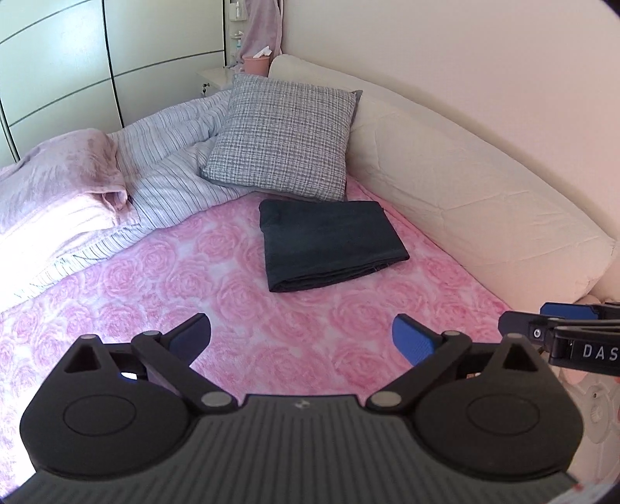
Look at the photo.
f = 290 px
- Judging by the image, how wide do you think the pants is?
- Around 339 mm
- Length of the straight line joining the pink bin seen at (256, 64) and the striped duvet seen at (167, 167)?
- Around 835 mm
- What's the spatial distance between the pants seen at (329, 244) and the grey checked cushion seen at (287, 136)?
- Around 311 mm
- What's the 3D distance the pale pink throw seen at (66, 175) to the long cream bolster seen at (465, 194)?
- Around 979 mm
